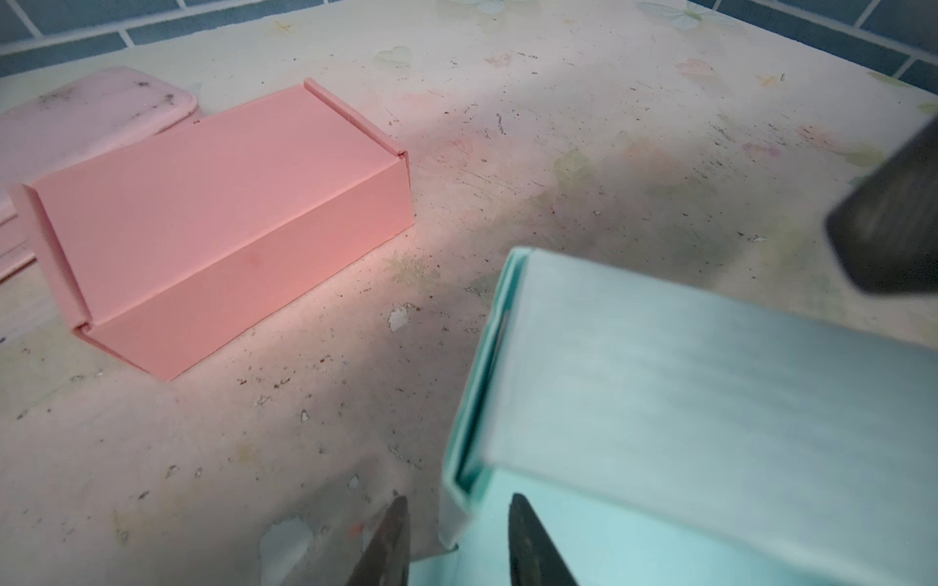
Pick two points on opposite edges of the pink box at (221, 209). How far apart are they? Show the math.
Physical span ≈ 11.0 cm
Edge pixels: (191, 125), (261, 318)
Apparent span = √((261 - 191)² + (318 - 125)²) = 205 px
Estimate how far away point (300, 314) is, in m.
0.173
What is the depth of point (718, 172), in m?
0.244
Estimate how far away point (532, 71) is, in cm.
31.9
